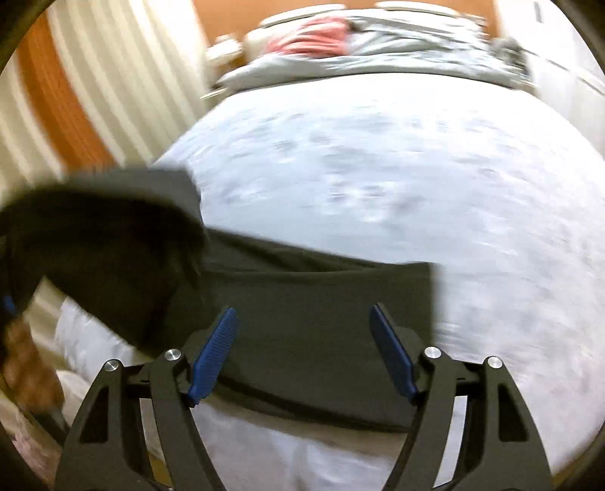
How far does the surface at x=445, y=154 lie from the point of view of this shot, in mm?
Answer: Looks like 298 millimeters.
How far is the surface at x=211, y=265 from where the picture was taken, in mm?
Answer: It's 263 millimeters away.
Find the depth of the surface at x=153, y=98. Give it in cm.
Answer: Its depth is about 112.1 centimeters.
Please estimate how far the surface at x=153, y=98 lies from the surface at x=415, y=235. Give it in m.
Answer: Approximately 1.789 meters.
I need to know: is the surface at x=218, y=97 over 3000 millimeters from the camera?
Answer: No.
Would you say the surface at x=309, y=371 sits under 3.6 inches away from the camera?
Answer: No.
